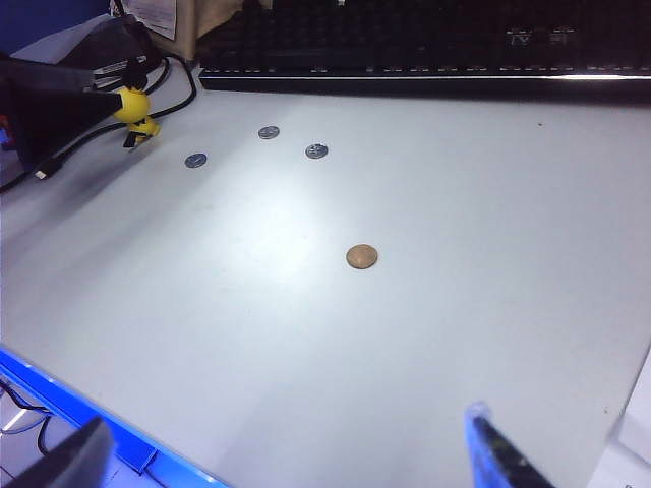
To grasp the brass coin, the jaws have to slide right.
